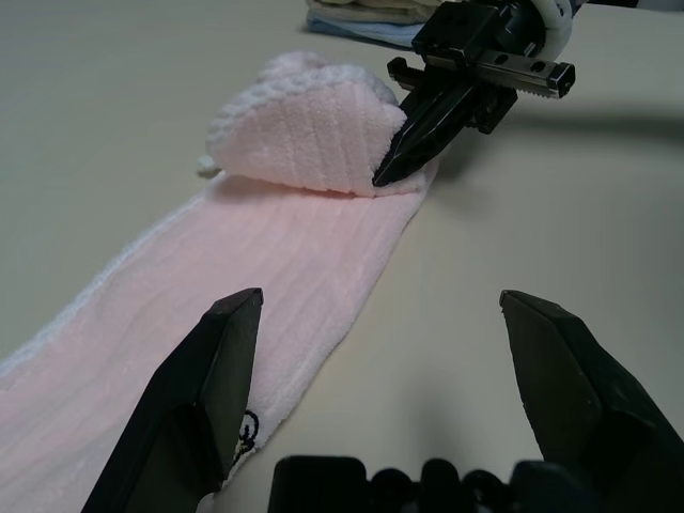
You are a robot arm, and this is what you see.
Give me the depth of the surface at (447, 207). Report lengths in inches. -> 10.7 in
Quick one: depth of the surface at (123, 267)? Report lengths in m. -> 0.230 m
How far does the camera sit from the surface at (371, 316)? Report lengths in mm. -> 210 mm
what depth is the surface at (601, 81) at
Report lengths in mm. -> 423 mm
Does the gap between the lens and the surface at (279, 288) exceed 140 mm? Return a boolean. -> True
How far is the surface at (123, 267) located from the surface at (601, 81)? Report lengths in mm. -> 467 mm
